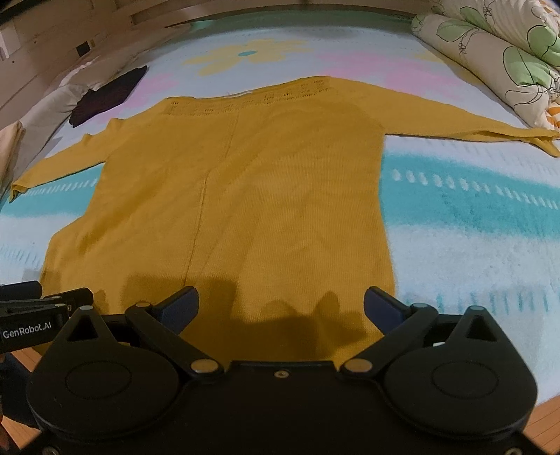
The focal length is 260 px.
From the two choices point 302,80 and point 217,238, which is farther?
point 302,80

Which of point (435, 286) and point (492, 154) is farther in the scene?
point (492, 154)

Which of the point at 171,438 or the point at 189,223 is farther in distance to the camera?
the point at 189,223

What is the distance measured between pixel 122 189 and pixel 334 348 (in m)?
0.298

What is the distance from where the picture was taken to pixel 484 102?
1.149 ft

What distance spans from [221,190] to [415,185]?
20.0 cm

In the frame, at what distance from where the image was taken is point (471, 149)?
10.56 inches

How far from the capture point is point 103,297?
0.653 feet

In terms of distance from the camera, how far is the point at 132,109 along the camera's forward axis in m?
0.449

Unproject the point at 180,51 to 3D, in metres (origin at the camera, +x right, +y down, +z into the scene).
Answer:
(-0.343, -0.608, 0.675)

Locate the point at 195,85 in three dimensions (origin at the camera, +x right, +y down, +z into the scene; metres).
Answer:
(-0.185, -0.310, 0.467)

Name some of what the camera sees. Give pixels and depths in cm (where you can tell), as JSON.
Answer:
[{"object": "floral duvet", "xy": [507, 59]}, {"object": "mustard-yellow knit sweater", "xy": [245, 196], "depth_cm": 25.1}]

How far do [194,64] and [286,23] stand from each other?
442 mm

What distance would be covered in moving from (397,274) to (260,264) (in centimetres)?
10.8

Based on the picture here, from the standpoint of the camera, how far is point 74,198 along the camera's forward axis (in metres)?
0.300

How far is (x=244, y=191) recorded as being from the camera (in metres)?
0.254

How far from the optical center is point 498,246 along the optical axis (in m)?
0.188

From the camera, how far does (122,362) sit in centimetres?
5.1
